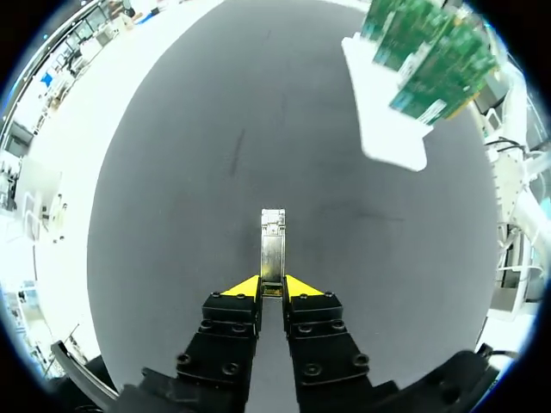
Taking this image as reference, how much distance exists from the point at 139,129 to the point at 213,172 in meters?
0.125

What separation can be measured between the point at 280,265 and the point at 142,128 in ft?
0.681

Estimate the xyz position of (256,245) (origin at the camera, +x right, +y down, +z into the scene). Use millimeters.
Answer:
(-15, 27, 135)

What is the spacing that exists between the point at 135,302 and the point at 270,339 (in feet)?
0.446

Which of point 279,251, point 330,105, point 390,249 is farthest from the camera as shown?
point 330,105

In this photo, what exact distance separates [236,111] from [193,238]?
0.403ft

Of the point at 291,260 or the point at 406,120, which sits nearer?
the point at 291,260

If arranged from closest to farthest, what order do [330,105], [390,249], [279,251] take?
1. [279,251]
2. [390,249]
3. [330,105]

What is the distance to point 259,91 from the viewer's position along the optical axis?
6.22 inches

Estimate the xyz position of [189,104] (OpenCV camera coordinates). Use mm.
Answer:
(-95, -113, 155)

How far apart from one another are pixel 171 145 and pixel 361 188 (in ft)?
0.590

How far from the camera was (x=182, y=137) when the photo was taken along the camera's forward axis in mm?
148

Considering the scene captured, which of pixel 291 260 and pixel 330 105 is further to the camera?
pixel 330 105

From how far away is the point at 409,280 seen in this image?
13.1cm

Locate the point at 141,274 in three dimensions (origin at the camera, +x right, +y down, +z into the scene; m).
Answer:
(-0.127, 0.061, 0.126)

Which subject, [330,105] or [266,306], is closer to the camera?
[266,306]

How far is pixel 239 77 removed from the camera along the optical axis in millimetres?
162

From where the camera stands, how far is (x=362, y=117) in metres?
0.151

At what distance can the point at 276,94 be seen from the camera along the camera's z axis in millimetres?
158

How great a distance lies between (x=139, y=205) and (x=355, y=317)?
0.729 feet

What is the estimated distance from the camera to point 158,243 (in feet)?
0.433

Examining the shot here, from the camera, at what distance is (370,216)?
0.460 ft

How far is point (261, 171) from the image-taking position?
0.472 feet
